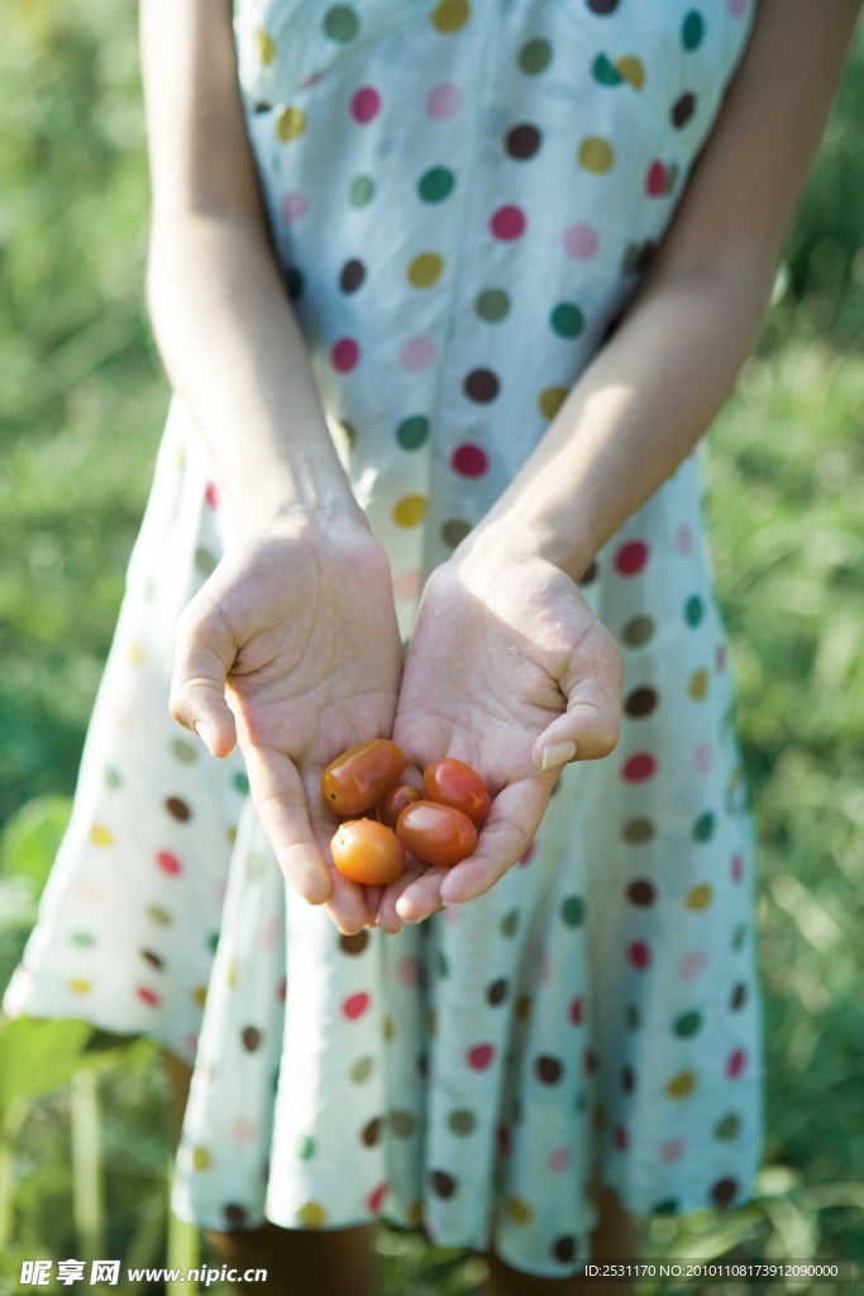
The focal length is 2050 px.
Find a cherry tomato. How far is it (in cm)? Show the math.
Position in the image: (362, 775)
Endpoints: (327, 803), (399, 747)
Span in the image = √((399 − 327)² + (803 − 747)²) = 91 px
True span ≈ 3.5 cm
Distance = focal length × true span / span in the image = 2050 × 3.5 / 91 = 78.8 cm
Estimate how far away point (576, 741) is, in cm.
72.2
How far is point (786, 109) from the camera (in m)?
0.836
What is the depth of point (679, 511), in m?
0.888
